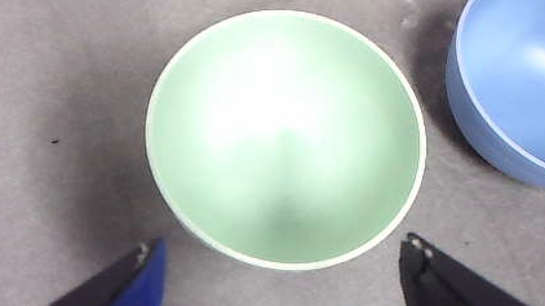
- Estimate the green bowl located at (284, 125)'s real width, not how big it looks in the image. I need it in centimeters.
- 15 centimeters.
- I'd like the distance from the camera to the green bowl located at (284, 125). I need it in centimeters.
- 39 centimeters.
